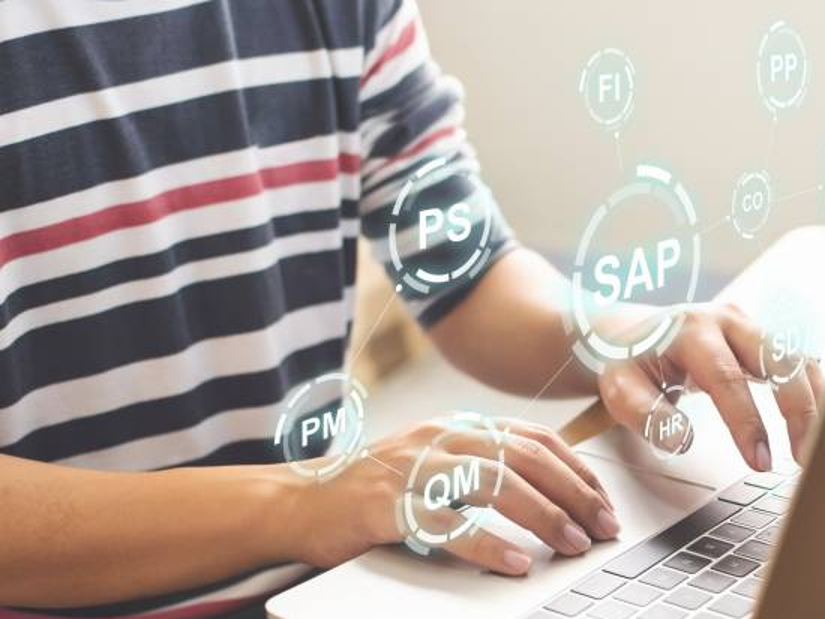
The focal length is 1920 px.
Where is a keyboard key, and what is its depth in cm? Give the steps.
Pixel: (669, 540)
Edges: (579, 592), (731, 504)
Size in pixels = √((731 - 579)² + (592 - 504)²) = 176 px
True size ≈ 8.0 cm
Distance = focal length · true size / size in pixels = 1920 · 8.0 / 176 = 87.3 cm
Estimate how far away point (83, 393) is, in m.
0.968
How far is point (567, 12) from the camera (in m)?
1.214
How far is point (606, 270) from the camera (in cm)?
99.8
